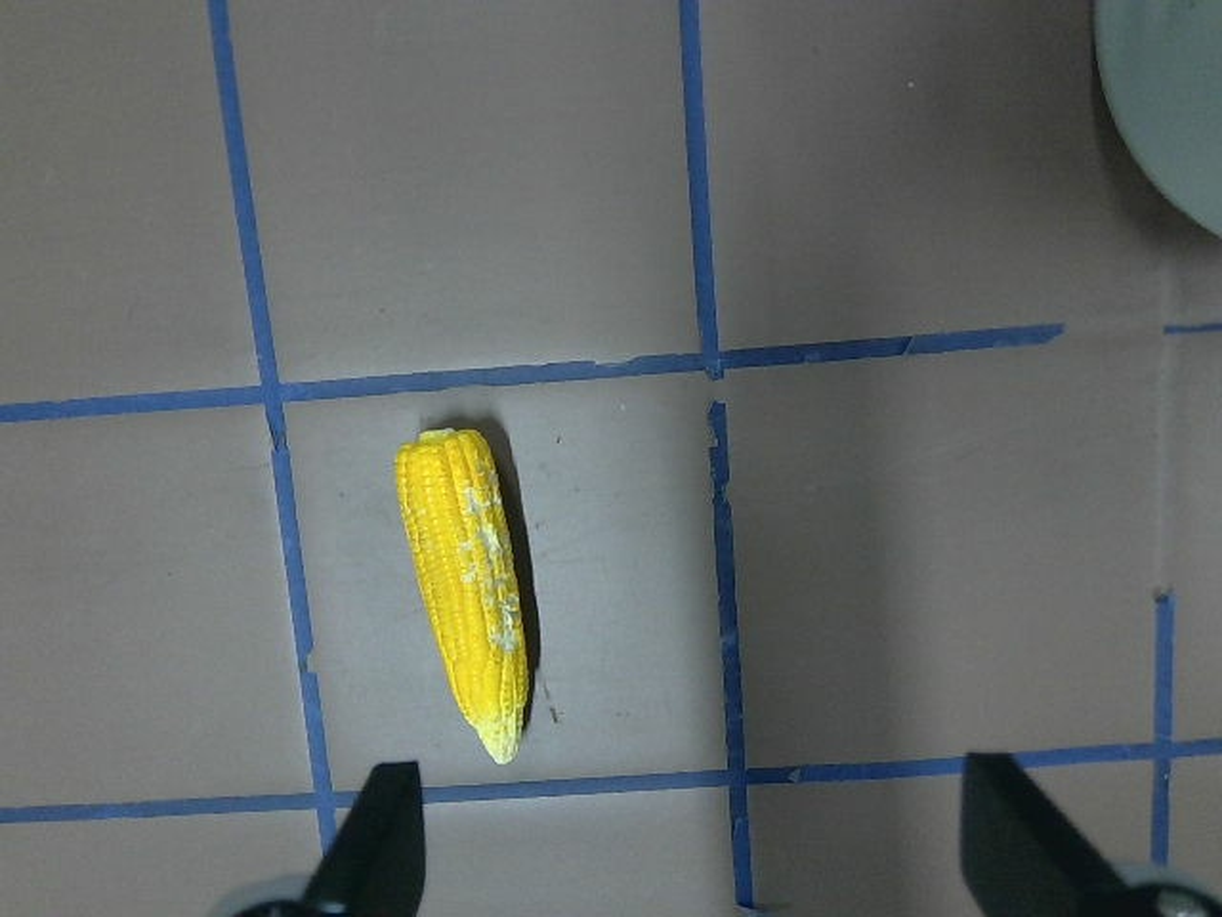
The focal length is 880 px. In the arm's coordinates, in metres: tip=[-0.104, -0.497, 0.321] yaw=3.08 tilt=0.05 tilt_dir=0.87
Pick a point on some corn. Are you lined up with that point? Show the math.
Corn: pixel (451, 507)
Going straight down, the gripper lands at: (657, 479)
Offset right in the picture ≈ -0.103 m
Offset up in the picture ≈ -0.006 m
Picture right, in the arm's axes = (cos(yaw), sin(yaw)) = (cos(3.08), sin(3.08)) = (-0.998, 0.062)
Picture up, in the arm's axes = (-sin(yaw), cos(yaw)) = (-0.062, -0.998)
Move = offset right × picture right + offset up × picture up = -0.103 × (-0.998, 0.062) + (-0.006) × (-0.062, -0.998) = (0.103, 0.000) m
New position = tip + move = (-0.104, -0.497) + (0.103, 0.000) = (-0.001, -0.497) m
Distance to move = √(0.103² + 0.000²) = 0.103 m
Lined up (within 0.02 m)? 0.103 ≥ 0.02, so no
